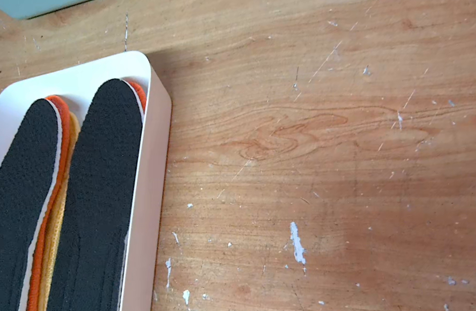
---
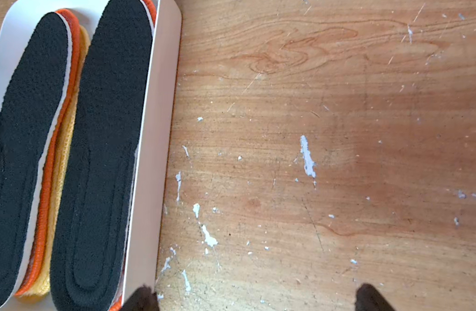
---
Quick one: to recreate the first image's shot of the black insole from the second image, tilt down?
No
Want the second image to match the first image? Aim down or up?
Up
